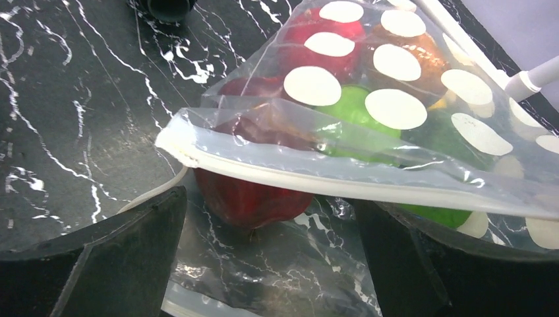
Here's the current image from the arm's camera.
1. How far apart are the fingertips and the dark red apple at (x=249, y=204) (millimeters)? Tell me briefly.
19 millimetres.
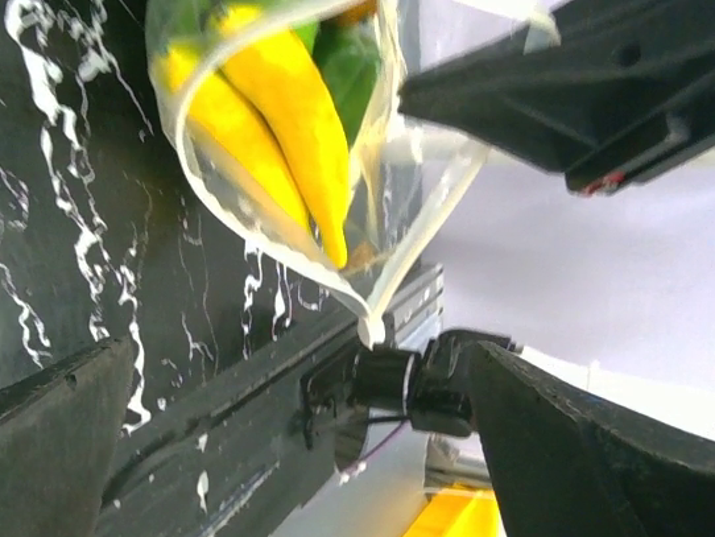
2. How far apart are the fingertips and the bag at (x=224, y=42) (millimeters)? Tell me briefly.
109 millimetres.
